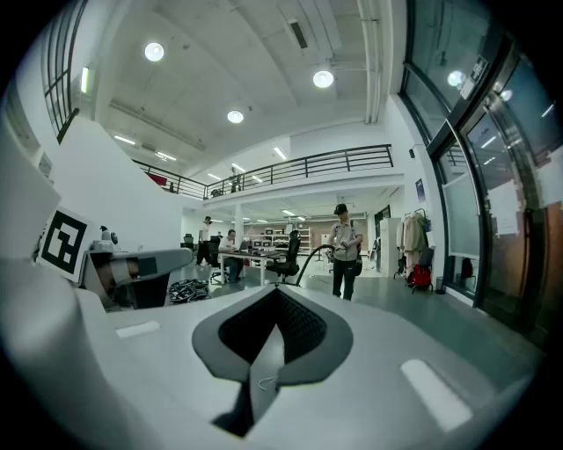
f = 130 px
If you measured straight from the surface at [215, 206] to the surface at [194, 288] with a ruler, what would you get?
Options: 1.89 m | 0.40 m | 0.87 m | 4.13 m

4.13 m

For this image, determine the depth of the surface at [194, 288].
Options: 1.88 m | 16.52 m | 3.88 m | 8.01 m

1.88 m

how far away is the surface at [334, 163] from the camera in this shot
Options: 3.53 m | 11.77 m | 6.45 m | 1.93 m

3.53 m

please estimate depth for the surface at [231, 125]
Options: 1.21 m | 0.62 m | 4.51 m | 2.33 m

4.51 m

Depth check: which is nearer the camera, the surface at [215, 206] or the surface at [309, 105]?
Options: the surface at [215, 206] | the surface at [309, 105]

the surface at [309, 105]

